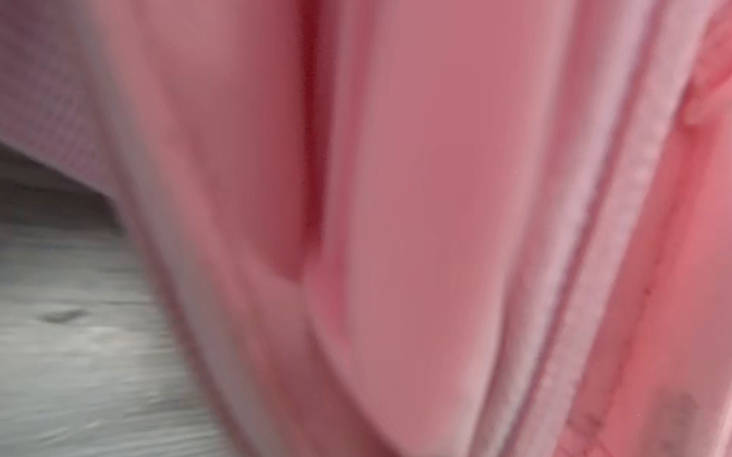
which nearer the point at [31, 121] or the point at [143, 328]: point at [31, 121]
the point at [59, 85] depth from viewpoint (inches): 3.5
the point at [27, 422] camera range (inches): 4.2
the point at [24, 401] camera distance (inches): 4.1
